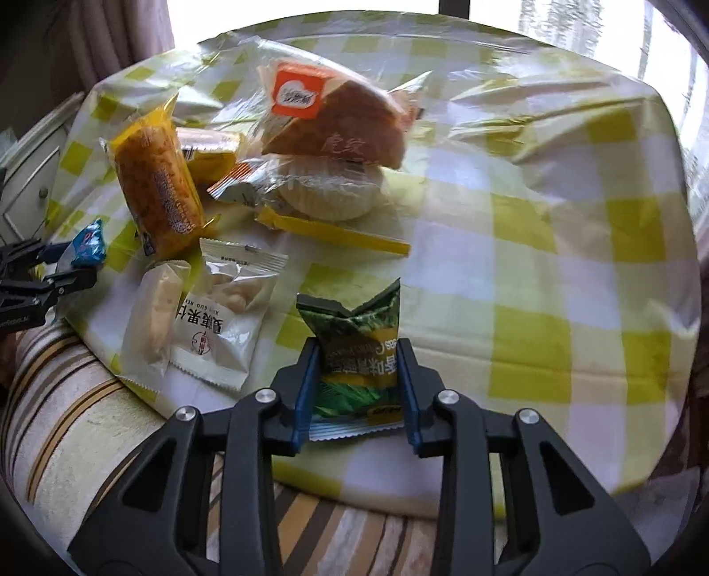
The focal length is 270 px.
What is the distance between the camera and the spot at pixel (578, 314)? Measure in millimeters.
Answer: 136 mm
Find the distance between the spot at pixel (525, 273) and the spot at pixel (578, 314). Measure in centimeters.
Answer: 4.8 cm
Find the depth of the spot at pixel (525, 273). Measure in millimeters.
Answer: 157 mm
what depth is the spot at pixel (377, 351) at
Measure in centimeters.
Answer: 10.7 cm
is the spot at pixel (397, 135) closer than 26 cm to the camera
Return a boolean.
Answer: True
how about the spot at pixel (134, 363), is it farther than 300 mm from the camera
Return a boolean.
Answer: False
